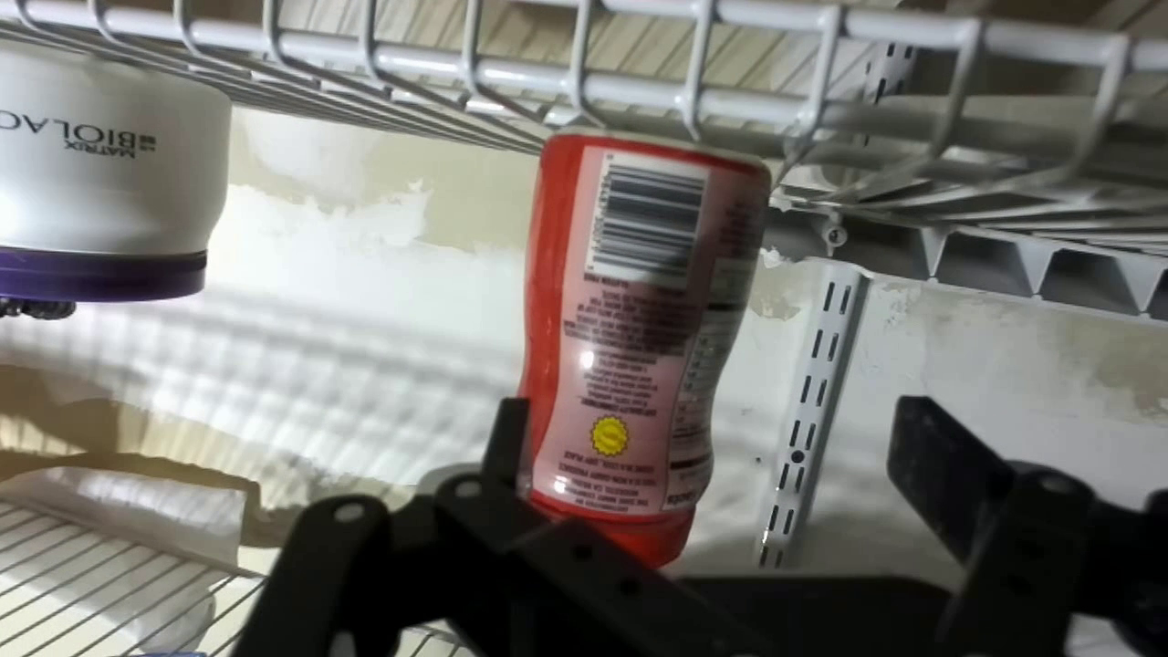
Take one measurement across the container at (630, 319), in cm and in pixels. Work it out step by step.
Actual span ≈ 6.0 cm
Opposite edges: (525, 332), (724, 364)
Apparent span = sqrt((724 - 525)^2 + (364 - 332)^2) = 202 px
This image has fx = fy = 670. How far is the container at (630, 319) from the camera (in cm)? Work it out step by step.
Depth = focal length * actual span / apparent span = 670 * 6.0 / 202 = 19.9 cm
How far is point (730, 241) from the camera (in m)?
0.18
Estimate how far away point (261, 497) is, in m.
0.60
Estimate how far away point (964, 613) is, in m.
0.08
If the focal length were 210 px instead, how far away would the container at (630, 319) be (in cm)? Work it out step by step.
Depth = focal length * actual span / apparent span = 210 * 6.0 / 202 = 6.2 cm
